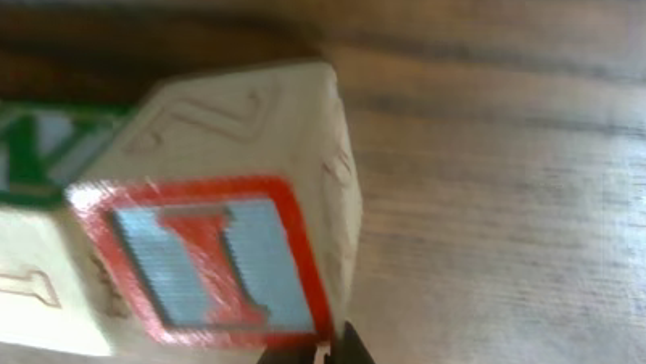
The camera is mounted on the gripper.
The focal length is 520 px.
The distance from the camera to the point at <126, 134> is 2.9 inches.
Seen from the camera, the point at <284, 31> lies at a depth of 3.1 inches.
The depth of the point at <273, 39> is 3.2 inches.
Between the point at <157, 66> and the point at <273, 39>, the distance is 0.8 inches.
